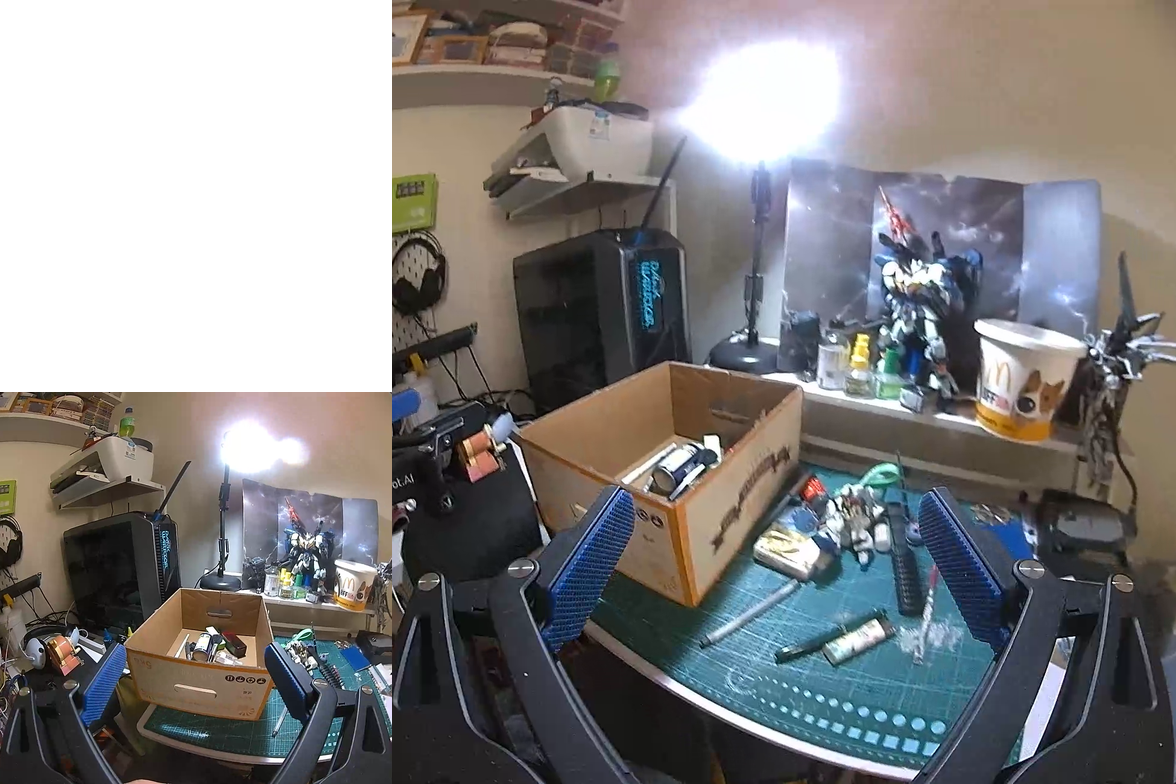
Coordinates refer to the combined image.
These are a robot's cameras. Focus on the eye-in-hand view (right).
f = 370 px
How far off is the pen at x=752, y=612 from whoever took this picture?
About 34.9 cm.
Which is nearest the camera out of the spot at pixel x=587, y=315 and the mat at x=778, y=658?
The mat at x=778, y=658.
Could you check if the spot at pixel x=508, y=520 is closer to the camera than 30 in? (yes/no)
Yes.
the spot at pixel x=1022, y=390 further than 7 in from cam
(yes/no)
Yes.
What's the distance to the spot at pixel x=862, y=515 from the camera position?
About 46.1 cm.
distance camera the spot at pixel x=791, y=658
About 29.8 cm.
